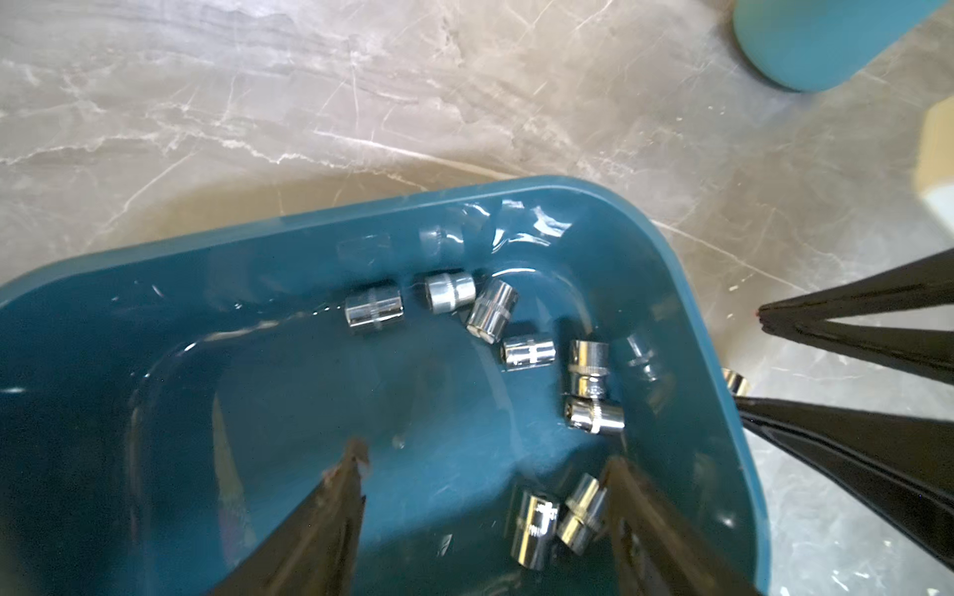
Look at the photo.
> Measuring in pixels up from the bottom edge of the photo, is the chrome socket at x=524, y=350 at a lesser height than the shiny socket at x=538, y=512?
No.
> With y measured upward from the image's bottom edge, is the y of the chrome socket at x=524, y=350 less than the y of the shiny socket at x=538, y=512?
No.
